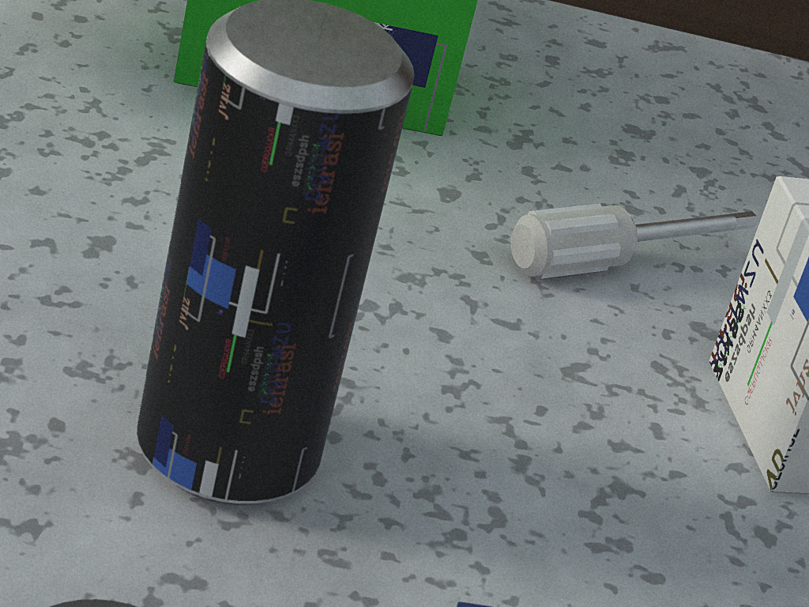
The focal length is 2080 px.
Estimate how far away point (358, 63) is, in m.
0.516
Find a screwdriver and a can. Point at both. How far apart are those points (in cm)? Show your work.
Screwdriver: at (599, 237), depth ≈ 70.2 cm
Can: at (270, 246), depth ≈ 52.4 cm
Gap in the image plane ≈ 10.0 cm
Depth gap = 70.2 - 52.4 = 17.8 cm
Total distance = sqrt(gap in the image plane^2 + depth gap^2) = sqrt(10.0^2 + 17.8^2) = 20.4 cm
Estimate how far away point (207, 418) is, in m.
0.556
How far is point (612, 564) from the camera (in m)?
0.590
